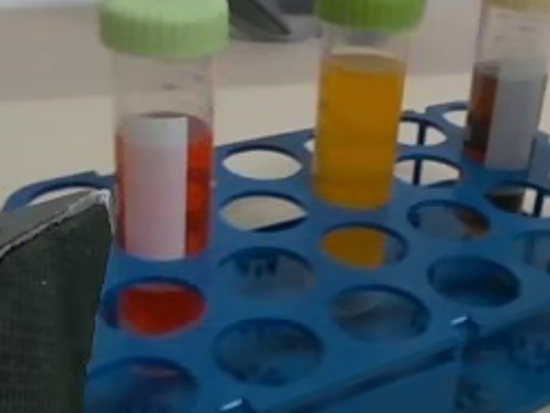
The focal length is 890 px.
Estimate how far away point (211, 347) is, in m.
0.214
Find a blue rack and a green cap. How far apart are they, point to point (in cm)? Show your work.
Blue rack: at (322, 376), depth ≈ 20.9 cm
Green cap: at (169, 21), depth ≈ 22.2 cm
Gap in the image plane ≈ 9.5 cm
Depth gap = 22.2 − 20.9 = 1.3 cm
Distance = √(gap in the image plane² + depth gap²) = √(9.5² + 1.3²) = 9.6 cm
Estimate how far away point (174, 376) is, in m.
0.210
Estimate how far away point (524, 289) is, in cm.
25.4
